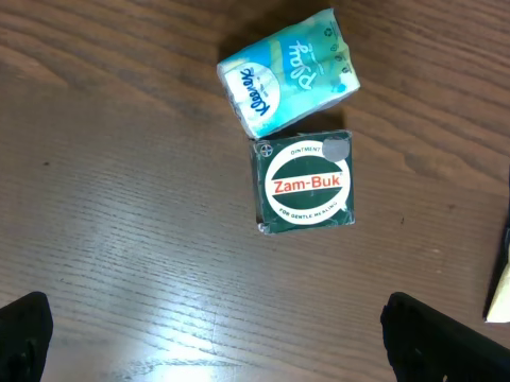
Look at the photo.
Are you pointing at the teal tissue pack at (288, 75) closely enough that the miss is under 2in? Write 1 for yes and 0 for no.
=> 0
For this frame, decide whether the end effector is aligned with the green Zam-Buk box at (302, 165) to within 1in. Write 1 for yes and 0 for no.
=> 0
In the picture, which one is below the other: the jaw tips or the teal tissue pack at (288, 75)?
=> the jaw tips
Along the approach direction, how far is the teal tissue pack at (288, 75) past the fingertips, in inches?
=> about 5.5in
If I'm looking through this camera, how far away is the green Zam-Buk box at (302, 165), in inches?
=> about 8.7in
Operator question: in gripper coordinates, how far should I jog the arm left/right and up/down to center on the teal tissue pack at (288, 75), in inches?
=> right: 1.7in; up: 1.8in
